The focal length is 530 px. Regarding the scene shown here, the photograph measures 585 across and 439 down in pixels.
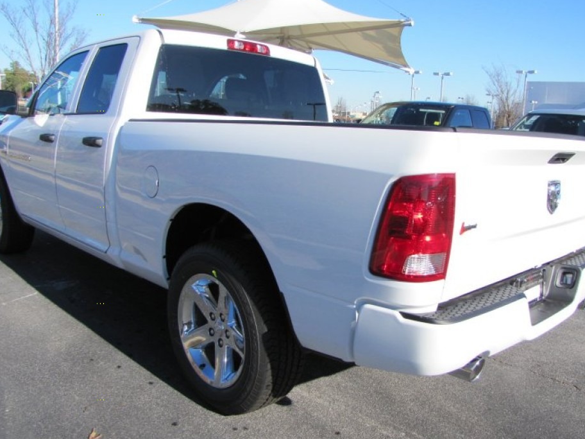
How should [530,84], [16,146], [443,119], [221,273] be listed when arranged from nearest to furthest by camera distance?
[221,273], [16,146], [443,119], [530,84]

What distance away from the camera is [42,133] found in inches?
167

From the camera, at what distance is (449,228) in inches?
78.5

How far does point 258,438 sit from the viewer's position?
2.58 meters

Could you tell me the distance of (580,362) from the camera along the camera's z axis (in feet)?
11.7

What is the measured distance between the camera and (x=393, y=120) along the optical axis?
1127cm

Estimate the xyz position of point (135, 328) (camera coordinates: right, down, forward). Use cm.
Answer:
(-113, 79, 383)

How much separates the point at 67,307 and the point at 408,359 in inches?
122

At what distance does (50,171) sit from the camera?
411 cm

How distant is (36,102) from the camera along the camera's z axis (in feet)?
15.9

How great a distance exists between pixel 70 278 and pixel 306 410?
296 cm

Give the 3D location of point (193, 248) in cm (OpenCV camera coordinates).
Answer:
(-52, 15, 282)

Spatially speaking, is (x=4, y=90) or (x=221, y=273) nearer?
(x=221, y=273)

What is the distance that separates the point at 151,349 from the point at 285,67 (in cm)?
243

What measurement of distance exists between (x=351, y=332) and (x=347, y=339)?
0.04 meters

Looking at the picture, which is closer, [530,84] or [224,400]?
[224,400]

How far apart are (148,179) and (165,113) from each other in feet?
2.32

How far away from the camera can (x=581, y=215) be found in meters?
3.00

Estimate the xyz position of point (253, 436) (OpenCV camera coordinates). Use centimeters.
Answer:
(-19, 106, 259)

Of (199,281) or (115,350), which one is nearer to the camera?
(199,281)

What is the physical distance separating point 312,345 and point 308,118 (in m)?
2.66

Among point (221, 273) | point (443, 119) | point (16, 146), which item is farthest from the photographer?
point (443, 119)

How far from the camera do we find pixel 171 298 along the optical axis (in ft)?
9.72
